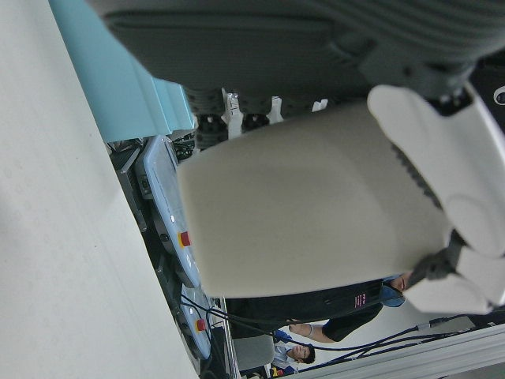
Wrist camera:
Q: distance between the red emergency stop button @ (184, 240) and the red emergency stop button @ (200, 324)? 33.8 centimeters
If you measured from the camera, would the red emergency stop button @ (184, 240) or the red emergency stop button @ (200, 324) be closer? the red emergency stop button @ (184, 240)
